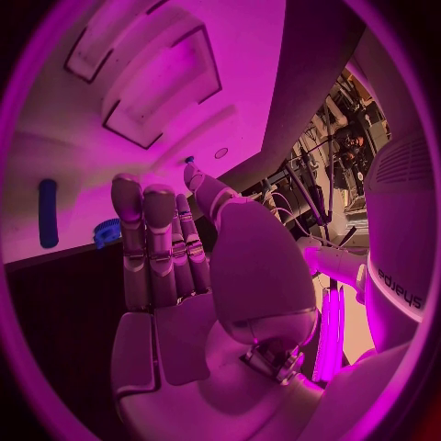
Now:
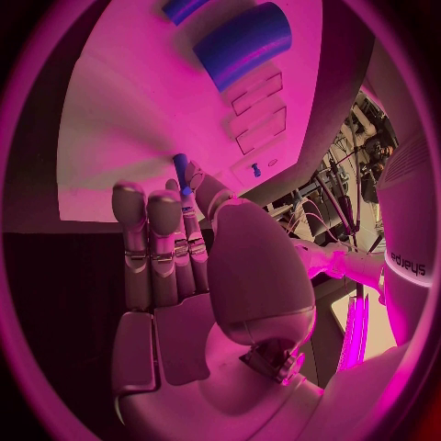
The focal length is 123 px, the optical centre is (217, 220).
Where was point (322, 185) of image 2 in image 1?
[291, 173]
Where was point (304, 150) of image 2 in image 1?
[270, 134]
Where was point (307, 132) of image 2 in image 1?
[273, 108]
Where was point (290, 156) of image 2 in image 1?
[251, 143]
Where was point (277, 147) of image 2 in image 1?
[226, 129]
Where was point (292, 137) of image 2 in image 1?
[249, 113]
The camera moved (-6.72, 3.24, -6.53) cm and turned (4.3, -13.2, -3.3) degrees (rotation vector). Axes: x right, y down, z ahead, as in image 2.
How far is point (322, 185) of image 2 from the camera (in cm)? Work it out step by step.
In image 1: (291, 173)
Lens distortion: too large to triangulate
Depth ≈ 50.5 cm
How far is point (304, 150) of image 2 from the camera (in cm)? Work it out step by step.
In image 1: (270, 134)
Lens distortion: too large to triangulate
Depth ≈ 25.2 cm
